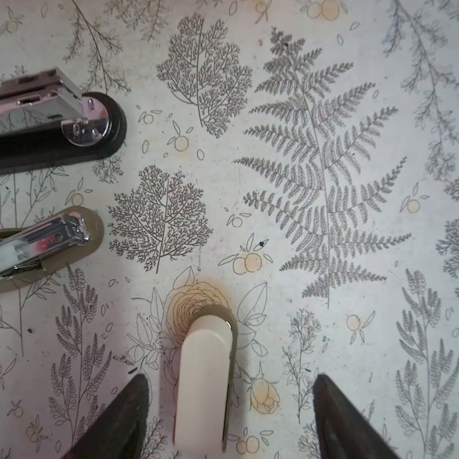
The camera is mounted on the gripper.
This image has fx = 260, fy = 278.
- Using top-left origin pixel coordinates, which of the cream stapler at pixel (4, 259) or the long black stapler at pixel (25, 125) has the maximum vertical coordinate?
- The cream stapler.
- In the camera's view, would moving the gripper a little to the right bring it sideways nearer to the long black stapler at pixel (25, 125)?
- No.
